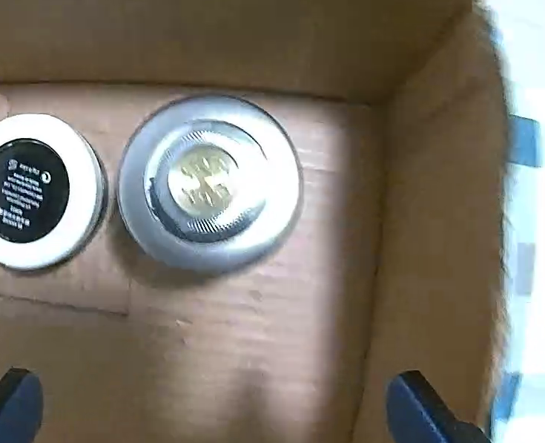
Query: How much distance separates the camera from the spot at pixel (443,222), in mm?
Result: Approx. 149 millimetres.
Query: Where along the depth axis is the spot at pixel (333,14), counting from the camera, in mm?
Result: Approx. 150 millimetres.
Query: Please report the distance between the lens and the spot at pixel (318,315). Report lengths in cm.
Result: Approx. 21.1 centimetres.
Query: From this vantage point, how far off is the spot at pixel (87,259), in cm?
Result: Approx. 20.8 centimetres.
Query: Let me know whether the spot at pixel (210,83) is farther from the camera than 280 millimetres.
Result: No.
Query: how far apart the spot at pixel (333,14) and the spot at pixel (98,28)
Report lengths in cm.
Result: Approx. 9.2 centimetres.
